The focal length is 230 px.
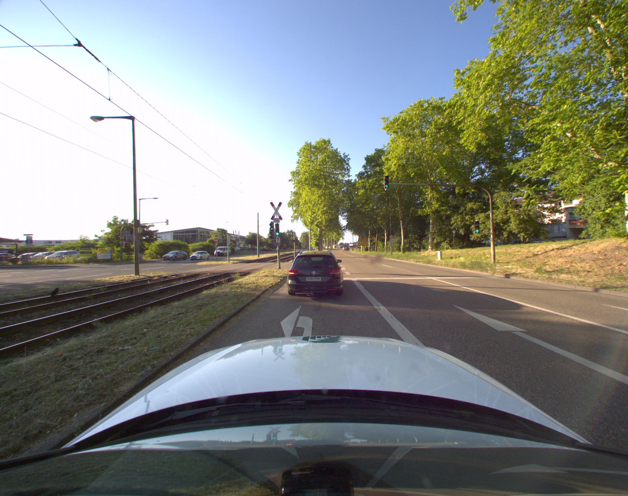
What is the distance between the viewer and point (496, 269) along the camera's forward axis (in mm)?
13127

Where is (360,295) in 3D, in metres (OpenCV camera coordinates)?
(1.36, 1.55, 7.49)

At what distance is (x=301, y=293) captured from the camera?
22.0 feet

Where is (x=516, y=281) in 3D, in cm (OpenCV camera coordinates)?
(848, 148, 1007)

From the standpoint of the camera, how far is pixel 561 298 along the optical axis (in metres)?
6.69

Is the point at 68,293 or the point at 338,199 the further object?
the point at 338,199

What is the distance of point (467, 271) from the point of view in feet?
46.8

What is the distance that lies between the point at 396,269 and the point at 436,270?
8.25 ft

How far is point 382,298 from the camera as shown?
7.13 m

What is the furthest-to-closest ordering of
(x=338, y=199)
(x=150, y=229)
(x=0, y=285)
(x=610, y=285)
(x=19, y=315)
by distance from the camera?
(x=150, y=229), (x=338, y=199), (x=0, y=285), (x=610, y=285), (x=19, y=315)

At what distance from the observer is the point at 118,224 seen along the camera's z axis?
3913 cm

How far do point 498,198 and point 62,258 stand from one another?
60.0m

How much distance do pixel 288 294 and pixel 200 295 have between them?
10.1 ft

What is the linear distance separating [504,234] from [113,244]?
177 ft

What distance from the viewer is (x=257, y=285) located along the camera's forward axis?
8.71m

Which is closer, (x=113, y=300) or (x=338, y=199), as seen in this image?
(x=113, y=300)

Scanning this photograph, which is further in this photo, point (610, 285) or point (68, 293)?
point (68, 293)

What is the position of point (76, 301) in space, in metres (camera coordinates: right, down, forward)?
(-8.01, 1.80, 7.78)

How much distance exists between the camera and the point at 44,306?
274 inches

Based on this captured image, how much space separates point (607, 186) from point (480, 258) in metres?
7.44

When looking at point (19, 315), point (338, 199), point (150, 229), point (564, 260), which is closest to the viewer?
point (19, 315)

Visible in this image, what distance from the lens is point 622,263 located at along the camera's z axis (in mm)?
9913

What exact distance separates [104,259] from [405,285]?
42098mm
